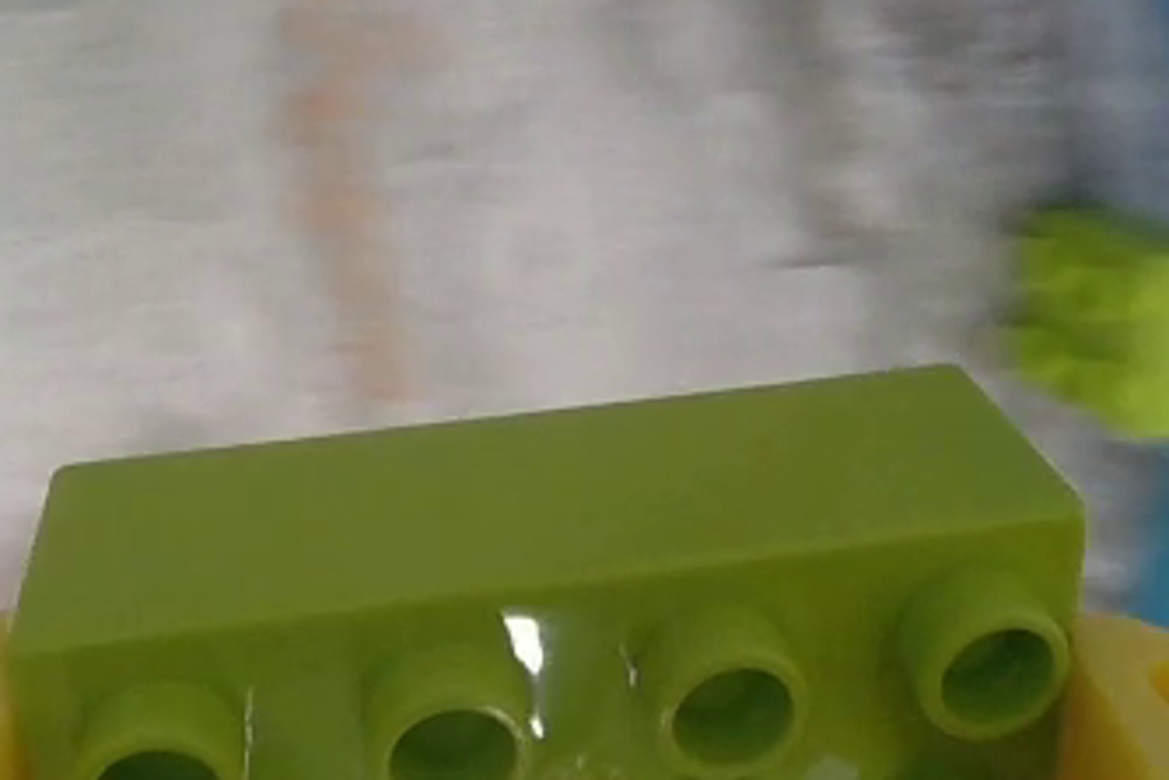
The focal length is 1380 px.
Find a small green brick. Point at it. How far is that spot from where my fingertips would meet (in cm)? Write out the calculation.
Where the fingertips would meet: pixel (561, 703), depth ≈ 9.3 cm
Small green brick: pixel (435, 718), depth ≈ 7.8 cm
Forward = object depth - fingertip depth = 7.8 - 9.3 = -1.5 cm
Right of the fingertips ≈ -0.7 cm
Down from the fingertips ≈ -0.5 cm
Straight-line distance = sqrt(forward^2 + right^2 + down^2) = sqrt((-1.5)^2 + (-0.7)^2 + (-0.5)^2) = 1.7 cm
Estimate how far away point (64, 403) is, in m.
0.183
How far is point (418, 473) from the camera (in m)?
0.086
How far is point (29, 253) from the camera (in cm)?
17.7
